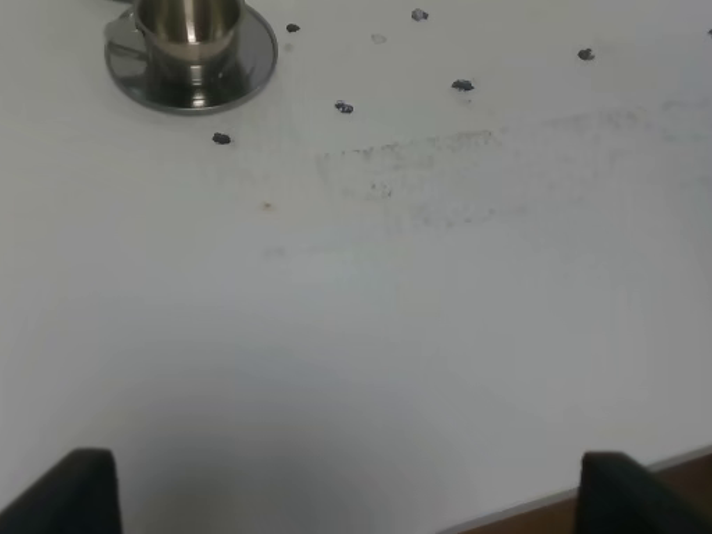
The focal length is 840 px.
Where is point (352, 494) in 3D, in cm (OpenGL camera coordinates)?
(-0.1, -9.4, -34.8)

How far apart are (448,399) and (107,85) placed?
250mm

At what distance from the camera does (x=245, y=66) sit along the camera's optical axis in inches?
18.35

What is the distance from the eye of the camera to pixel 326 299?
397mm

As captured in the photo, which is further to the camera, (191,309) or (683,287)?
(683,287)

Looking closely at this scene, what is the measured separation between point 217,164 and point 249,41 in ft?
0.281

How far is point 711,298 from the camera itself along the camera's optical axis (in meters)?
0.418

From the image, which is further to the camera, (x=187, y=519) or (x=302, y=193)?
(x=302, y=193)

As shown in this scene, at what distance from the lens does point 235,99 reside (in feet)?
1.490

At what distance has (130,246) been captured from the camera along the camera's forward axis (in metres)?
0.403

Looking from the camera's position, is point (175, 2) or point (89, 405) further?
point (175, 2)

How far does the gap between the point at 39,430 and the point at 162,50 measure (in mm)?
200

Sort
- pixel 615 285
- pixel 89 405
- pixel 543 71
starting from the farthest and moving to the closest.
pixel 543 71 → pixel 615 285 → pixel 89 405

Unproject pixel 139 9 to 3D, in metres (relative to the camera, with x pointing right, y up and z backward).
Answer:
(-0.113, 0.134, -0.440)

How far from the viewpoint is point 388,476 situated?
1.159 feet

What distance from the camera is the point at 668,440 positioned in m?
0.375

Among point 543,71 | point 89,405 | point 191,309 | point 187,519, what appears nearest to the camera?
point 187,519

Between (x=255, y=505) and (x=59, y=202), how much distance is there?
18.1 cm

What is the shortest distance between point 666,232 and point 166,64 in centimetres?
27.3

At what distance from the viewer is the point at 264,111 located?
1.502ft

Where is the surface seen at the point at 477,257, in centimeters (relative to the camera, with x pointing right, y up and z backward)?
(6.0, 0.4, -41.8)

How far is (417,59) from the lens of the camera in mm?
490

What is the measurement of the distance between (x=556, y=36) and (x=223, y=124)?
0.209m
